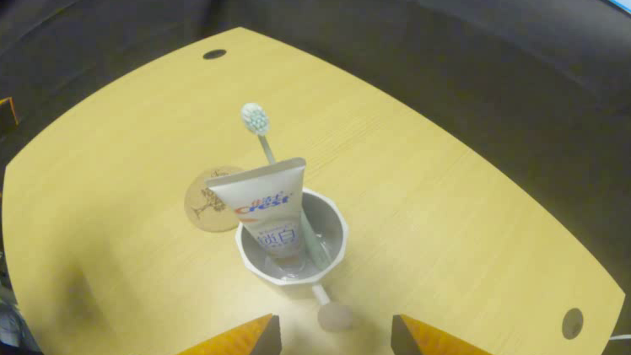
**Give an estimate of the distance between the spot at pixel x=421, y=279 and the spot at pixel x=389, y=68.
[1] 22 cm
[2] 43 cm**
2

**camera to the spot at pixel x=493, y=246 longer than camera to the spot at pixel x=133, y=61?
[1] No
[2] Yes**
1

**I need to know if the spot at pixel x=531, y=178 is closer than 20 cm to the camera.
[1] No
[2] Yes**
1

**Which object has the greater depth, the spot at pixel x=374, y=130 or the spot at pixel x=421, y=279?
[1] the spot at pixel x=421, y=279
[2] the spot at pixel x=374, y=130**
2

